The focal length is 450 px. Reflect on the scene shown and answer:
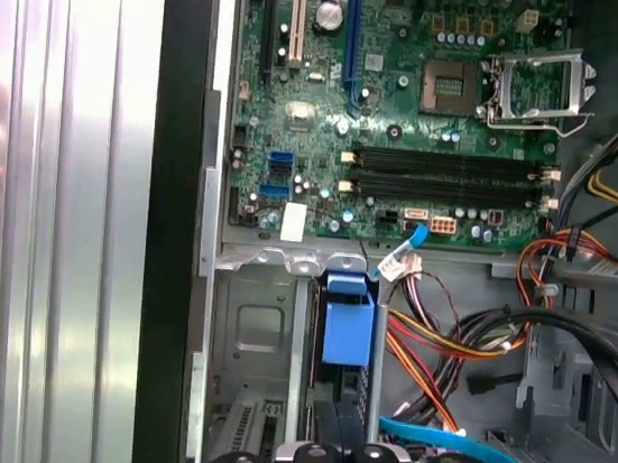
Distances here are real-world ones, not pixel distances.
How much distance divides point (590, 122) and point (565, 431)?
217 millimetres

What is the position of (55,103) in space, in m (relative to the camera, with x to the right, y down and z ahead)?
(-0.200, -0.101, 0.351)

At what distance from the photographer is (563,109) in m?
0.326

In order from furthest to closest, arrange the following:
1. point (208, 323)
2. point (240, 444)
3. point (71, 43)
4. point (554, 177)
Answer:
point (71, 43)
point (554, 177)
point (240, 444)
point (208, 323)

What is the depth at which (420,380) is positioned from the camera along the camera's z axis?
0.279 m

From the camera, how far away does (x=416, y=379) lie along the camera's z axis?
27.7 centimetres

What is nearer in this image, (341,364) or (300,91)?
(341,364)

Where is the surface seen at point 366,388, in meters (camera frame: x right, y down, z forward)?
(0.027, 0.074, 0.205)

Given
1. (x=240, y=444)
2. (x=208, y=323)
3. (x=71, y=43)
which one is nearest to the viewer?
(x=208, y=323)

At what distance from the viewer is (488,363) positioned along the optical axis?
352 millimetres

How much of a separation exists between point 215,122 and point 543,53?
10.46 inches

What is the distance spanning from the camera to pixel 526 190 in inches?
13.17

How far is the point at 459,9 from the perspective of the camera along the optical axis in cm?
34.2

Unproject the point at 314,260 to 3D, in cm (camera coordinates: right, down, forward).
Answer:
(0.2, 1.3, 19.4)

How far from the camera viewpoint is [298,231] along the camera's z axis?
0.898ft

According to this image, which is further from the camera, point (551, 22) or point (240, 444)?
point (551, 22)

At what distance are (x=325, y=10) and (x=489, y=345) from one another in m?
0.279

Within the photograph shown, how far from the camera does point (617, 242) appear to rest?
13.85 inches

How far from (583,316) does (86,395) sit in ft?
1.224

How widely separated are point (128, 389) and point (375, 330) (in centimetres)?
24.2

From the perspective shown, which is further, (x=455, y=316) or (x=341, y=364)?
(x=455, y=316)

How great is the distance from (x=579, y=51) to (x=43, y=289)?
441 millimetres

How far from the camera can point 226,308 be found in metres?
0.349
